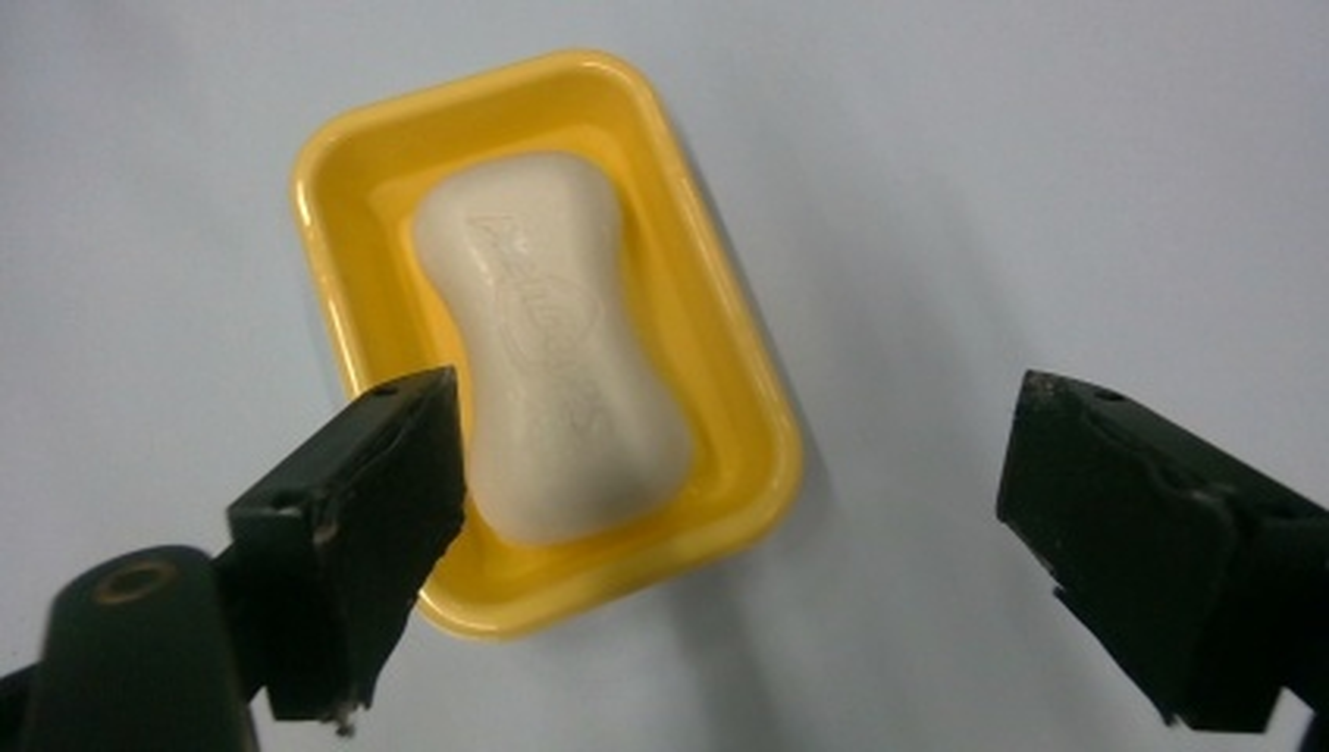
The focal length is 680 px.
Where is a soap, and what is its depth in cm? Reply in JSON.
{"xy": [550, 346], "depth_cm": 14.8}
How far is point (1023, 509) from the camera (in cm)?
9.2
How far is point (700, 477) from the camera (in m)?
0.171
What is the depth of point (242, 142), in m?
0.198
